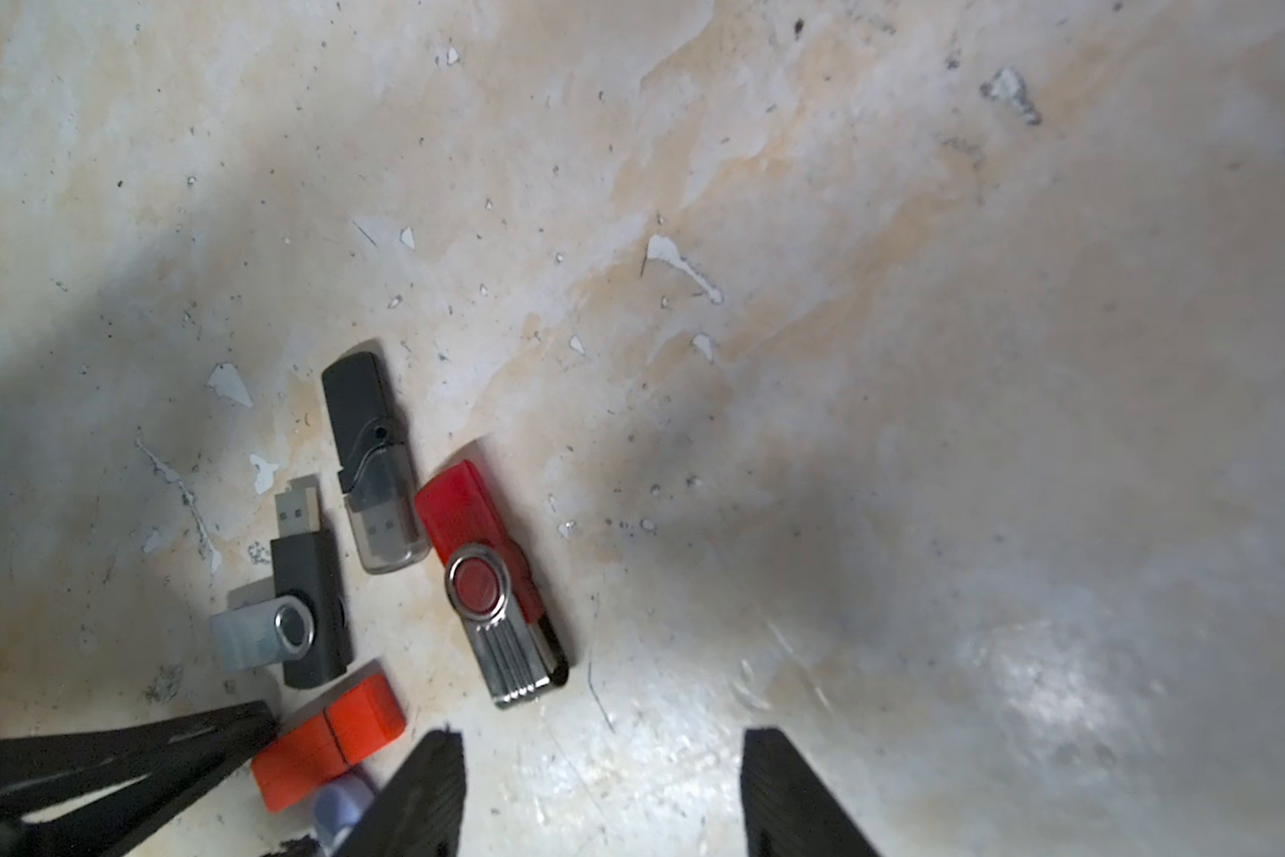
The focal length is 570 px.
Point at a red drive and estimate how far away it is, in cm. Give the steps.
Position in the image: (494, 595)
Endpoints: (449, 600), (528, 566)
Apparent span = √((528 - 449)² + (600 - 566)²) = 86 px
True span ≈ 2.1 cm
Distance from the camera = focal length · true span / apparent span = 570 · 2.1 / 86 = 13.9 cm
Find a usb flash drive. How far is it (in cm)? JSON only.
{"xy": [293, 627], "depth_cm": 16.0}
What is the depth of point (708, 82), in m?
0.12
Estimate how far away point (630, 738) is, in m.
0.13
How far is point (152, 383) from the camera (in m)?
0.19
